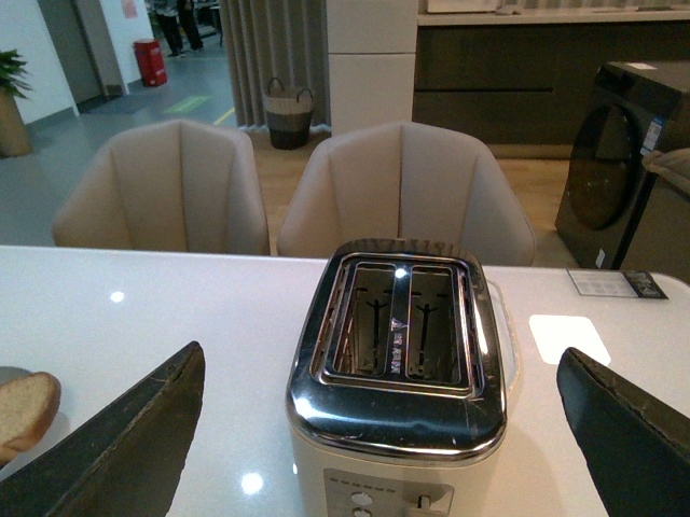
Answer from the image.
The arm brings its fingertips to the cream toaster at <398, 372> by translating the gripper 0.029 metres to the right, 0.149 metres down and 0.148 metres forward.
